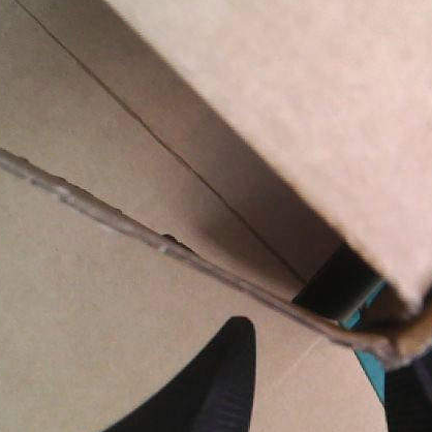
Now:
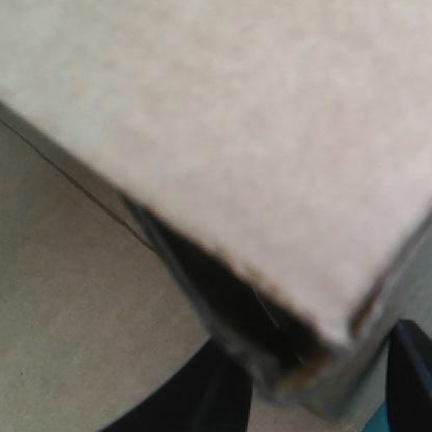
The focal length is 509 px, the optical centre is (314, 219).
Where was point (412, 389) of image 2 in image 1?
on the gripper
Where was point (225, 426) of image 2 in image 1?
on the gripper
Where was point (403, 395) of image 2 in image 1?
on the gripper
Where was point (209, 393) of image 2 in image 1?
on the gripper
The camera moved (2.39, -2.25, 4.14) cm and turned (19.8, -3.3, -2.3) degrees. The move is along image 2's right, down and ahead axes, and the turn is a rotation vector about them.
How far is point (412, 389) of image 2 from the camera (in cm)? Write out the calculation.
Match in image 1: it moves with the camera, so can't triangulate
Depth ≈ 9.5 cm
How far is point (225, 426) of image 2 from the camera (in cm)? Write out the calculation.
Match in image 1: it moves with the camera, so can't triangulate
Depth ≈ 9.3 cm
